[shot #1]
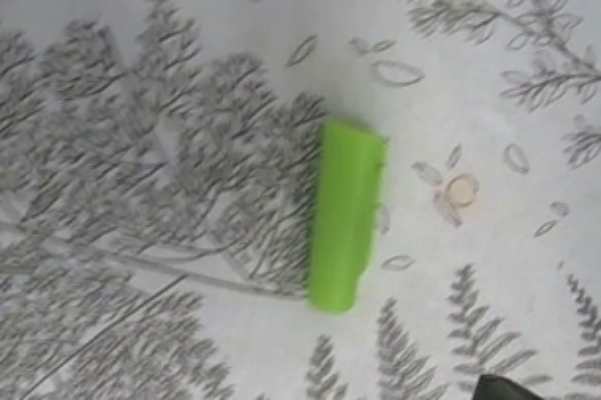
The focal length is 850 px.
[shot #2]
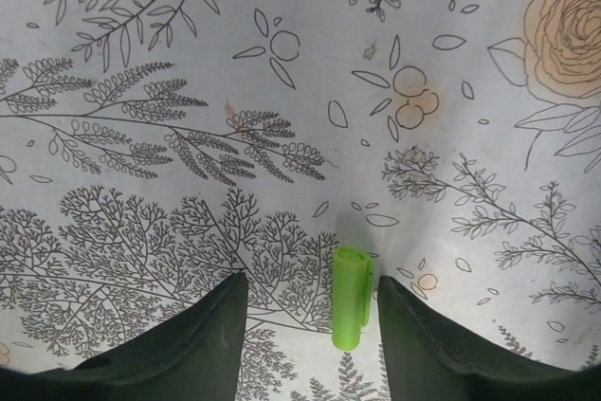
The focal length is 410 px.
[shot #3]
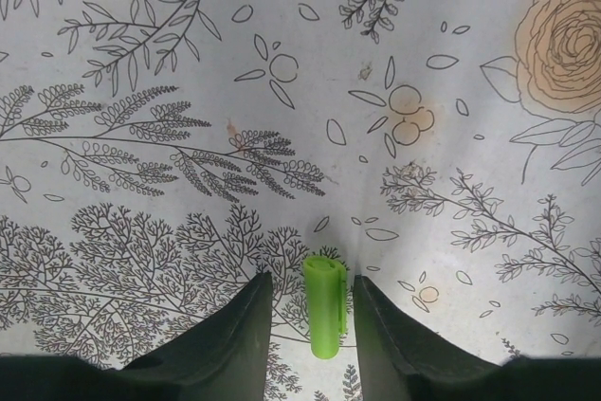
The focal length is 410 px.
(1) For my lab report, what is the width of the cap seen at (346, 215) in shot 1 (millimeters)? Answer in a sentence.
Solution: From the image, the width of the cap seen at (346, 215) in shot 1 is estimated at 14 mm.
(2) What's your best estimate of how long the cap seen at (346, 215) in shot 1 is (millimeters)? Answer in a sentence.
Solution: The actual length of the cap seen at (346, 215) in shot 1 is close to 42 mm.
